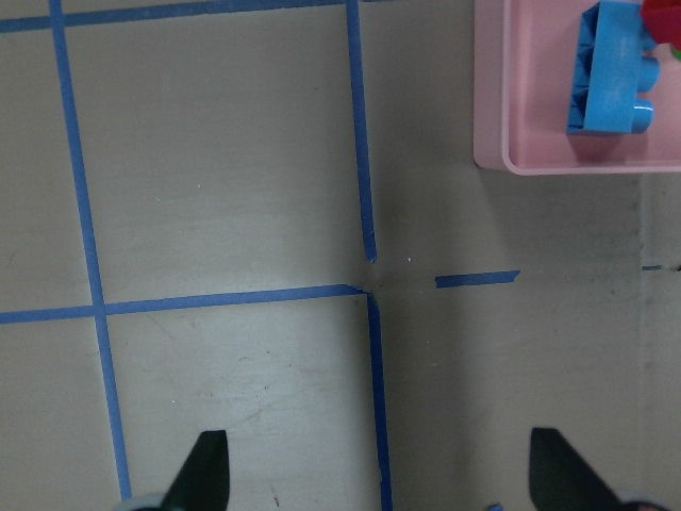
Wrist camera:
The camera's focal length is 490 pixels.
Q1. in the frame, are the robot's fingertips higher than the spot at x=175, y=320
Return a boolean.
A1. False.

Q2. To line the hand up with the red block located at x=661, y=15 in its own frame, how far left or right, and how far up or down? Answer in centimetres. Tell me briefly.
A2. Shift 22.5 cm to the right and 21.6 cm up.

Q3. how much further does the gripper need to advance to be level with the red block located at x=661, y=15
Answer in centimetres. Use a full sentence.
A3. The along-axis distance from the fingertips to the red block located at x=661, y=15 works out to 22.7 cm.

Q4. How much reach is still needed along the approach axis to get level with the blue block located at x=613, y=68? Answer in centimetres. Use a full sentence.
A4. Counting only the direction the gripper points, the blue block located at x=613, y=68 is ahead of the jaw tips by 23.6 cm.

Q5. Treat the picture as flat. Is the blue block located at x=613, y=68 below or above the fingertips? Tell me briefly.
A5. The blue block located at x=613, y=68 appears above the fingertips in the picture.

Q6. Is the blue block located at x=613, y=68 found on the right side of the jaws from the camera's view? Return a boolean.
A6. True

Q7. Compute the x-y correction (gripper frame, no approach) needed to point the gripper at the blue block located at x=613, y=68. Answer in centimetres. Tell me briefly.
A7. Move 19.6 cm to the right and 17.9 cm up.

